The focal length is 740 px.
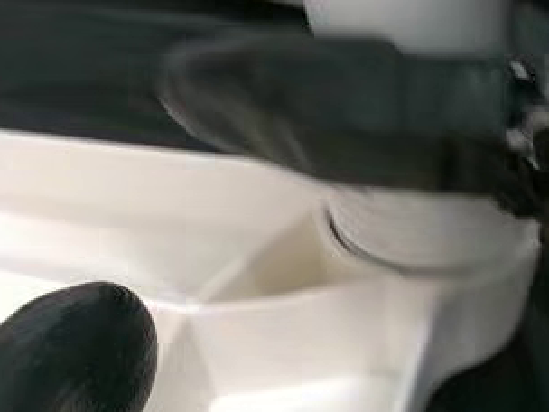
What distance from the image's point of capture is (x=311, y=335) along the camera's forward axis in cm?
17.0

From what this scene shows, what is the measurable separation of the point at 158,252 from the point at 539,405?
110 millimetres

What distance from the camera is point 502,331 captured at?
0.182 metres

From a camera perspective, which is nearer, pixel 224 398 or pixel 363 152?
pixel 363 152

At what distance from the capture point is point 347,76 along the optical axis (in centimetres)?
11.4

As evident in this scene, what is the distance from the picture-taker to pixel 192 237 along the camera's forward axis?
20.9cm

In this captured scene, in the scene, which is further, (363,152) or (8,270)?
(8,270)

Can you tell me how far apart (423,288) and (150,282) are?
0.271ft

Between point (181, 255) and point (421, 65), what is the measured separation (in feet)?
0.380

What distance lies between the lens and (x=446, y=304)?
0.162 m

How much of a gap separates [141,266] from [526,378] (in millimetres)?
109

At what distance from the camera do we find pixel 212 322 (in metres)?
0.173

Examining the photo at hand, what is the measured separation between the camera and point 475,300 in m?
0.164

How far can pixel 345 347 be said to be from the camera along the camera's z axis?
0.169m

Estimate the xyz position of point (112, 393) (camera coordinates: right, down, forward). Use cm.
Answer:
(-1.8, 2.1, 8.2)

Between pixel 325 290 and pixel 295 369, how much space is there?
2.2cm

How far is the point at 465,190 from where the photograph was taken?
0.371 ft

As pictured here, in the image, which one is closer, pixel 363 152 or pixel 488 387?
pixel 363 152

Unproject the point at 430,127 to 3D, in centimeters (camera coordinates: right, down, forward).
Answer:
(2.3, -1.1, 10.6)

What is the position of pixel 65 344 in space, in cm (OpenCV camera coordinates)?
(-2.2, 1.5, 7.8)
